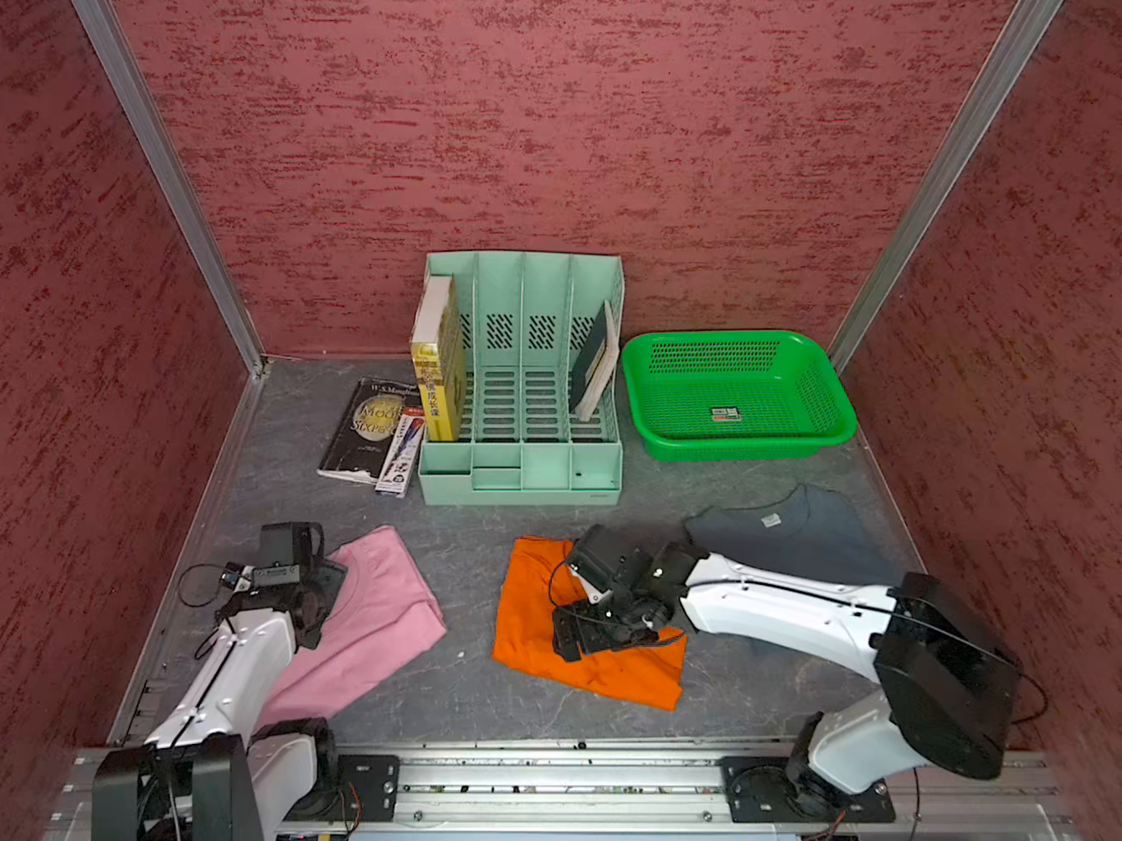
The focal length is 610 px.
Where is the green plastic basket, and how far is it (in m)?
(693, 397), 1.171 m
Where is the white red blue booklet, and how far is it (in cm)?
(403, 449), 104.7 cm
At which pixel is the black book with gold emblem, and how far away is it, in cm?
(357, 447), 106.8 cm
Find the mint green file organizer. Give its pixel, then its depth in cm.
(542, 361), 117.2 cm
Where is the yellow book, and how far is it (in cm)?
(440, 361), 89.7 cm
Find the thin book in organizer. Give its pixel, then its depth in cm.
(595, 367), 103.2 cm
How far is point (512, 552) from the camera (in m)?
0.947
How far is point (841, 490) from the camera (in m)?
1.040
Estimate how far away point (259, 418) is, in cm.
114.4
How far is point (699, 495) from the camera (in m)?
1.038
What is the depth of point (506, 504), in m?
1.020
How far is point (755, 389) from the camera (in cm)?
118.5
